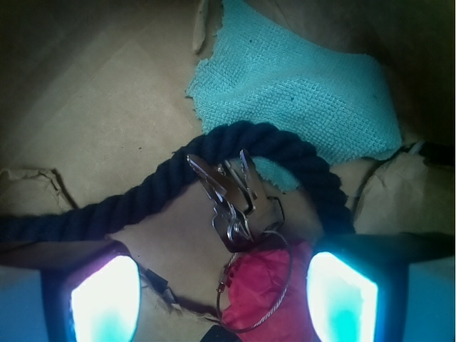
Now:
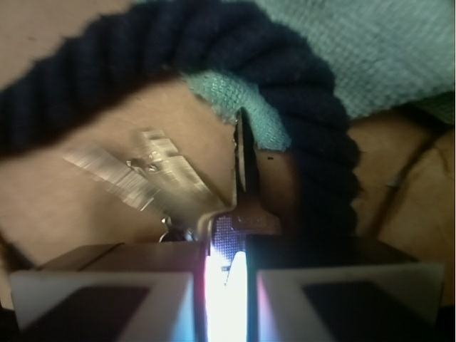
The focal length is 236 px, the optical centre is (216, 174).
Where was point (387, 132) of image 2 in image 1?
[347, 168]
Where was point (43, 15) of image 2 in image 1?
[146, 133]
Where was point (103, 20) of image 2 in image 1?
[196, 143]
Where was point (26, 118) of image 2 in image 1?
[161, 198]
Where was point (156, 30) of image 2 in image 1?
[224, 144]
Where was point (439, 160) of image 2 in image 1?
[379, 181]
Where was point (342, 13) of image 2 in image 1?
[314, 124]
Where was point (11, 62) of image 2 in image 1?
[131, 163]
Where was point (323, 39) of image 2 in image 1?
[305, 133]
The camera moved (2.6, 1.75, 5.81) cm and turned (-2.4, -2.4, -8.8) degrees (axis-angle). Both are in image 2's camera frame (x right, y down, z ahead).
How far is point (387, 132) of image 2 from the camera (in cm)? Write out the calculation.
In image 1: (347, 168)
Lens distortion: too large to triangulate
Depth by eye: about 7.7 cm
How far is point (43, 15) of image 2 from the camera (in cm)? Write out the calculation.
In image 1: (146, 133)
Lens distortion: too large to triangulate
Depth by eye: about 6.5 cm
